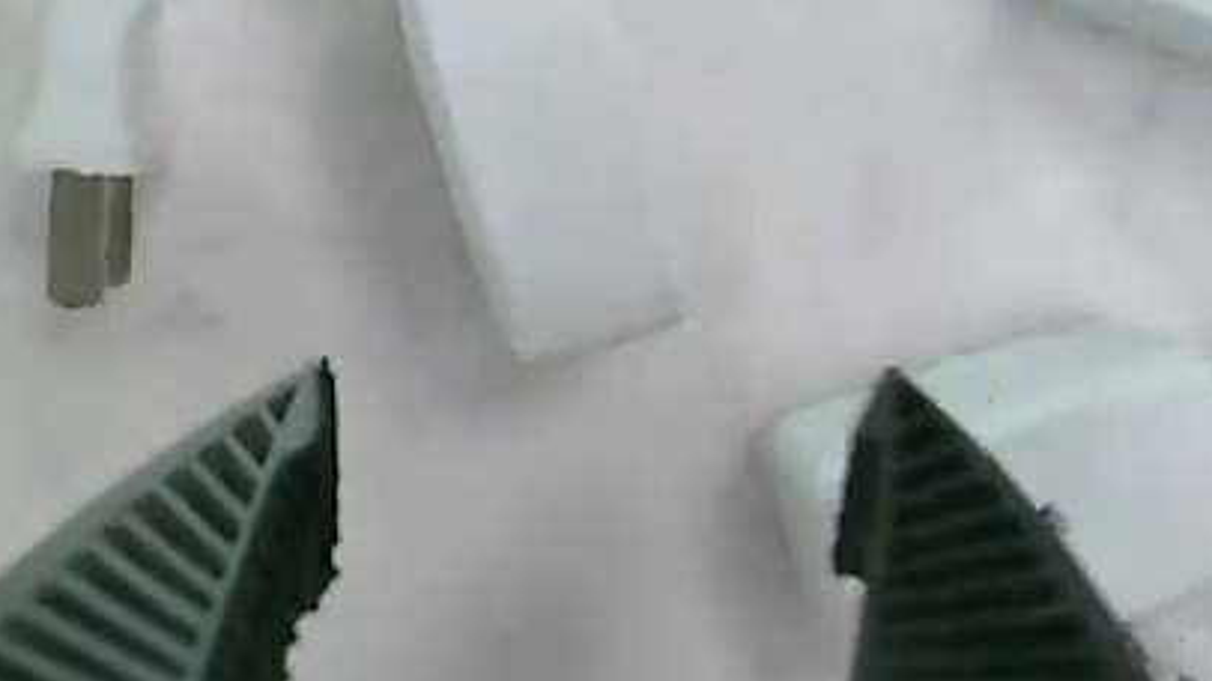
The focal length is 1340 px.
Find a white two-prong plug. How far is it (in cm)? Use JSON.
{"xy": [94, 132], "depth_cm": 15.5}
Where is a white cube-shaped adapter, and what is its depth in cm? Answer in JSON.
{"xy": [511, 31], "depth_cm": 14.1}
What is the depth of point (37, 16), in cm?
15.9
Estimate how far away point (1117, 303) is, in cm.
16.4
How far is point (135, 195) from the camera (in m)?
0.163
